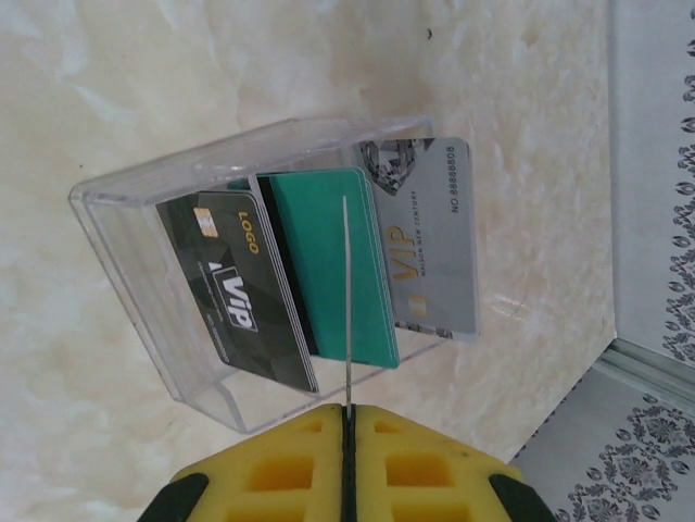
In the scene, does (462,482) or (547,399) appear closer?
(462,482)

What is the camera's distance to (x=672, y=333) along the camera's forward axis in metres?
0.474

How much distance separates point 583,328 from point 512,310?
0.145 m

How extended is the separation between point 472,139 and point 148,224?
0.191 meters

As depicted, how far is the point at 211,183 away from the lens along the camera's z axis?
0.139m

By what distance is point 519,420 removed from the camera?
16.30 inches

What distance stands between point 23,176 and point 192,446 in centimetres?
14.3

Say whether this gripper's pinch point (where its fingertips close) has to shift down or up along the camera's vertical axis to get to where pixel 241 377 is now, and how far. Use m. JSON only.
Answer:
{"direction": "down", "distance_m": 0.021}

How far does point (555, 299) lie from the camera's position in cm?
38.2

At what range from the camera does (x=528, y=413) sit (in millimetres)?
421

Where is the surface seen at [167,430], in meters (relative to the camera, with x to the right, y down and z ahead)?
(-0.086, 0.078, 0.202)

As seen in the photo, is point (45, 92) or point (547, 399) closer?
point (45, 92)

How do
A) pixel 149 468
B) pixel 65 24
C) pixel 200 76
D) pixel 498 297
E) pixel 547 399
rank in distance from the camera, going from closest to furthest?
pixel 65 24 < pixel 200 76 < pixel 149 468 < pixel 498 297 < pixel 547 399

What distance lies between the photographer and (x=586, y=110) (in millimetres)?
320

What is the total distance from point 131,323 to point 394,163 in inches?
4.95

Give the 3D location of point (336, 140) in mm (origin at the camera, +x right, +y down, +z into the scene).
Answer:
(-4, -48, 164)

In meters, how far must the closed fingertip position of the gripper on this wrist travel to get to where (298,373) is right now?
0.080

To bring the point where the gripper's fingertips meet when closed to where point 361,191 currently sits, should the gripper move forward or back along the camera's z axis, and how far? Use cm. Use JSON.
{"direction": "forward", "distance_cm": 5.2}

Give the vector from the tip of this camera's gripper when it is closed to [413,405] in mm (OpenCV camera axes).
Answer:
(47, 65, 214)

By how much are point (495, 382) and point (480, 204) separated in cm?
16.8

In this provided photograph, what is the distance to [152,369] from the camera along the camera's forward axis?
0.188 m

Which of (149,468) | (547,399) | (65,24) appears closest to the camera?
(65,24)

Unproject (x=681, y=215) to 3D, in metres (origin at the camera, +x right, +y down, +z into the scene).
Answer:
(0.305, -0.046, 0.386)

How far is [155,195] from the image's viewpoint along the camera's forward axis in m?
0.140

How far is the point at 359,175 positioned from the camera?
0.469ft

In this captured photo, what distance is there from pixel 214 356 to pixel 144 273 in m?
0.052

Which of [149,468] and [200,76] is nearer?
[200,76]
